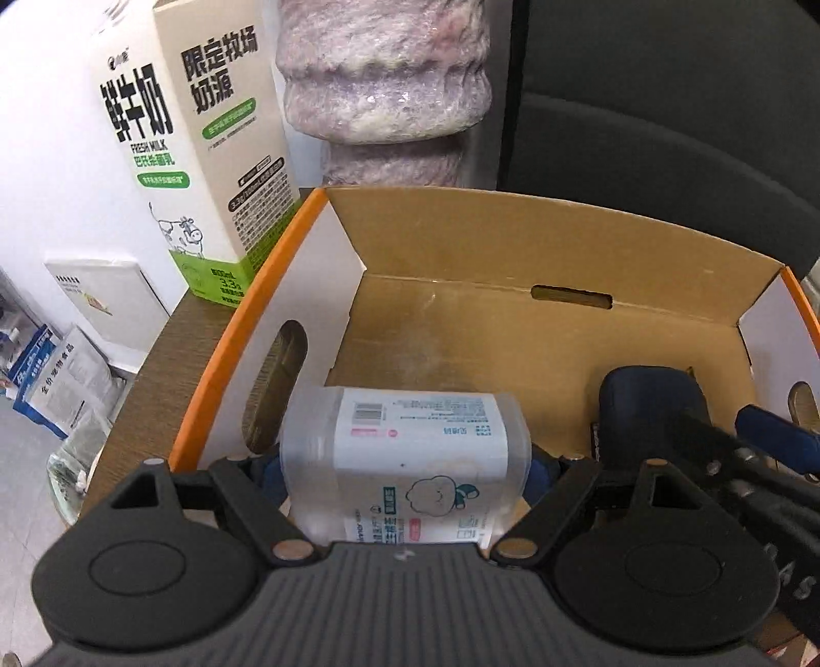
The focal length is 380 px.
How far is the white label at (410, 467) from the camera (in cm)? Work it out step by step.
Real size ≈ 5.3 cm
Endpoints: (334, 464), (506, 471)
Apparent size = √((506 − 334)² + (471 − 464)²) = 172 px
Distance = focal length × real size ÷ apparent size = 380 × 5.3 ÷ 172 = 11.7 cm
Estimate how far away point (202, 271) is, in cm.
22.2
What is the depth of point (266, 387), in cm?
16.2
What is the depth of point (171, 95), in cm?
11.8
